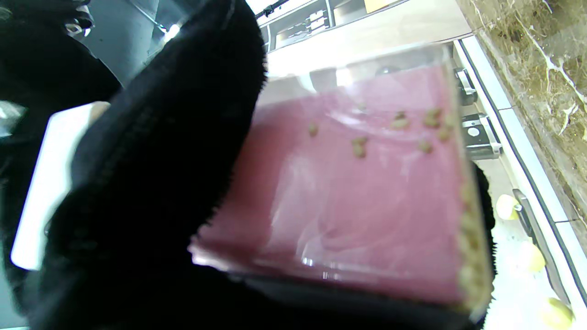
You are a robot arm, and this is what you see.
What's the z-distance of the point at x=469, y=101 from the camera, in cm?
59.2 cm, roughly.

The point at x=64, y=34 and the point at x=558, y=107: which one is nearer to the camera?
the point at x=64, y=34

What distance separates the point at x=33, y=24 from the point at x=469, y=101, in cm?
That's roughly 72.8 cm.

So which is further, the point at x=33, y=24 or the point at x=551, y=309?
Looks like the point at x=551, y=309.

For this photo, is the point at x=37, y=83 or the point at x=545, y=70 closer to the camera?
The point at x=37, y=83, by the look of it.

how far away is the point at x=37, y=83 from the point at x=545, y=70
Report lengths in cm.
Around 54.1 cm, point to point.

